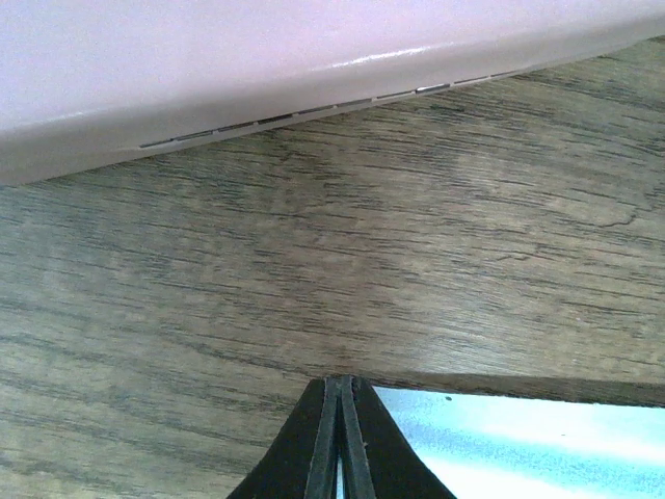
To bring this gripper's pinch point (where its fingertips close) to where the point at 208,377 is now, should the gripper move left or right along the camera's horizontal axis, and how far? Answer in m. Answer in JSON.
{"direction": "left", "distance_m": 0.031}

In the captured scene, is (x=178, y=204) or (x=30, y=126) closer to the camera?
(x=30, y=126)

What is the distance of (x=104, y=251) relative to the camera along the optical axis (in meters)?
0.09

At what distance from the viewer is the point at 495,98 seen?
9.5 cm

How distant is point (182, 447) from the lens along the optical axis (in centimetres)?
9.7

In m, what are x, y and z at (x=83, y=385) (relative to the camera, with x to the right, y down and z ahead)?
(-0.059, 0.031, 0.095)

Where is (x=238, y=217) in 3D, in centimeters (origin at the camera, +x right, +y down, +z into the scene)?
(-2.3, -0.8, 9.4)

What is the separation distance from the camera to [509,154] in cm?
9.6

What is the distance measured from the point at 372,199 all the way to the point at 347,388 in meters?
0.04

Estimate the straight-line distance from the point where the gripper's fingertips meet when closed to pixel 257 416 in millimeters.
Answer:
20

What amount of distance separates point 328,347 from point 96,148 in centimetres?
6.4

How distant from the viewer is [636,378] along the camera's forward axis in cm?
10.2

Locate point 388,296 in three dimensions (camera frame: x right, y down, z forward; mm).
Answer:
(12, 10, 97)

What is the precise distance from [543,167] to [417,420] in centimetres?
6.8

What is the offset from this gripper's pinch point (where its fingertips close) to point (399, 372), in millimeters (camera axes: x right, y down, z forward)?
(15, -6, 4)

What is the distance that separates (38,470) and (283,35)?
11.0 cm

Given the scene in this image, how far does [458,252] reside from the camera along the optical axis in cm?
9.7

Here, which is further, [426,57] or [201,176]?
[201,176]

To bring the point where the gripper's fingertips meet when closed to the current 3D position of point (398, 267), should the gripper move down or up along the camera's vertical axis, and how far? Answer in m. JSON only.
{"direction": "up", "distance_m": 0.031}

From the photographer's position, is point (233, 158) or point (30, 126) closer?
point (30, 126)

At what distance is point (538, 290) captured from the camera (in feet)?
0.33

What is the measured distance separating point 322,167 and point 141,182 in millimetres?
41

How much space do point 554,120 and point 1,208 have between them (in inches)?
5.10

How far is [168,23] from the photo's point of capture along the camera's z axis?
0.06m

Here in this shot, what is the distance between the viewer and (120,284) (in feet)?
0.31
